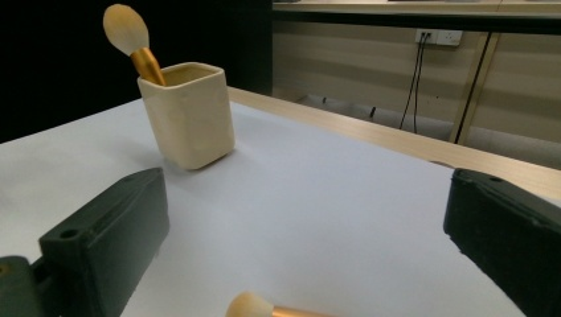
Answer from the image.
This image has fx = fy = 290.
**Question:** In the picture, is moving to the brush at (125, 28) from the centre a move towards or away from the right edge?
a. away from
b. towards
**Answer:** a.

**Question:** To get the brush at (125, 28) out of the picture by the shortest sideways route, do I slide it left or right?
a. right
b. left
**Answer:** b.

